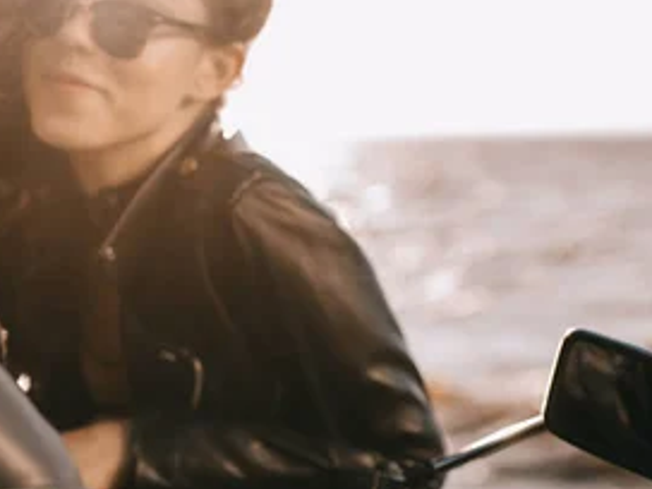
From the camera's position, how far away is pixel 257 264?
2.85 metres

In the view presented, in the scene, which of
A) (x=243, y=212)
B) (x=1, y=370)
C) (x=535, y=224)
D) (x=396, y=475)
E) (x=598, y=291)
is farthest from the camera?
(x=535, y=224)

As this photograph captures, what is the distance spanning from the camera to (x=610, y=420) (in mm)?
2202

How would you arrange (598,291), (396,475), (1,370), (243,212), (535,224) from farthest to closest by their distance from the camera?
1. (535,224)
2. (598,291)
3. (243,212)
4. (396,475)
5. (1,370)

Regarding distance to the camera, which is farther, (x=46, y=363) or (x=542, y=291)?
(x=542, y=291)

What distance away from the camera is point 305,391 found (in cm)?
289

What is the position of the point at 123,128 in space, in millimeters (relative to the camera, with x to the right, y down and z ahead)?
(-531, -306, 3087)

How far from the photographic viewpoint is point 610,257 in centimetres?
3645

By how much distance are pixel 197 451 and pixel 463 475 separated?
34.0ft

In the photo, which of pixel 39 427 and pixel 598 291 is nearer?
pixel 39 427

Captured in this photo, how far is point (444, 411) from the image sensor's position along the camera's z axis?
671 inches

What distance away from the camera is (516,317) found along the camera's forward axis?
25.9m

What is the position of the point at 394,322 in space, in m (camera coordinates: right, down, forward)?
(0.16, 0.19, 2.86)

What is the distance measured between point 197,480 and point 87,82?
1090 millimetres

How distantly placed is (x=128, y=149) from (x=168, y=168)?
192 mm

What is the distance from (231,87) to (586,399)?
1.49m

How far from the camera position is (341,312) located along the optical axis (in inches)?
110

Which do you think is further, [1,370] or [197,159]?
[197,159]

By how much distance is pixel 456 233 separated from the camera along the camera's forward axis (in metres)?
47.1

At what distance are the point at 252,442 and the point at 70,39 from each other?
3.87 feet

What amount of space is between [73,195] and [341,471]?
112 centimetres

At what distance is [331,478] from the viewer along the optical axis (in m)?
2.77

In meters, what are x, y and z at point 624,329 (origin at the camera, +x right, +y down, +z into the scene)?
(5.63, 1.64, 23.23)
